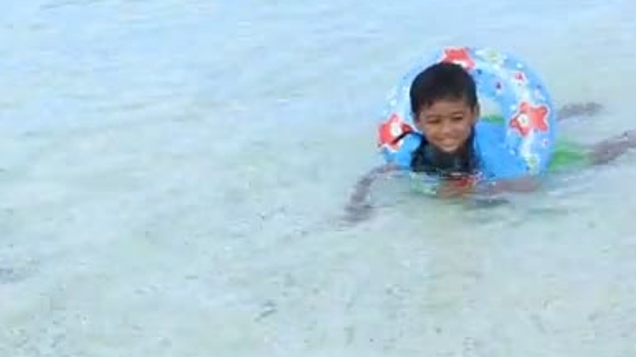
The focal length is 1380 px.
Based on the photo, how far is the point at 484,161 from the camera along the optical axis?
5.05 m

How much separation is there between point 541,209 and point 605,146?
1.93 ft

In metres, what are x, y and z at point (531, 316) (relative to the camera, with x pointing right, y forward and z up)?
(0.62, 4.02, -0.40)

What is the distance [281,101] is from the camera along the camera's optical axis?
19.8 ft

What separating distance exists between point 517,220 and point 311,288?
0.87m

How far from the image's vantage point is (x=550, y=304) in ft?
13.4

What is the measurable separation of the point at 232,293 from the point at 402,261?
0.58 m

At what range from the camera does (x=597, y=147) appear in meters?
5.24

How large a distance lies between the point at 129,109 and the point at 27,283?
66.0 inches

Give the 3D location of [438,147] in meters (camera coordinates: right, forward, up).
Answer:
(0.44, 5.01, 0.11)

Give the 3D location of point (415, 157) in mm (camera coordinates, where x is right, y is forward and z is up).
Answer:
(355, 5044, 75)

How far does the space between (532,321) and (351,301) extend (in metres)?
0.55

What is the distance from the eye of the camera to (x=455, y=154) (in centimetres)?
501

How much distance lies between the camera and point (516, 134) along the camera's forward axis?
511cm

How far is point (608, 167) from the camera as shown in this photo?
5137mm

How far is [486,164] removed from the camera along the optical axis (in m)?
5.05

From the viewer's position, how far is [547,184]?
5.01 metres
